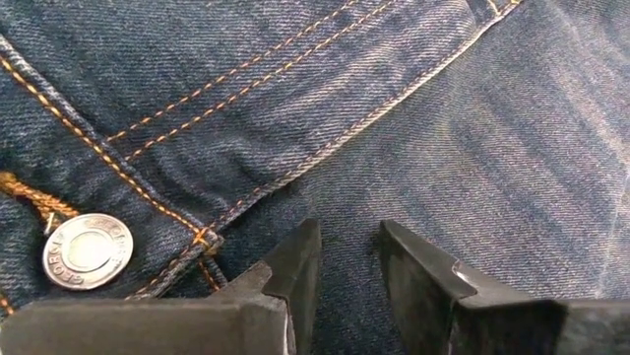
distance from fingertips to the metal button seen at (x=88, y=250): 8 centimeters
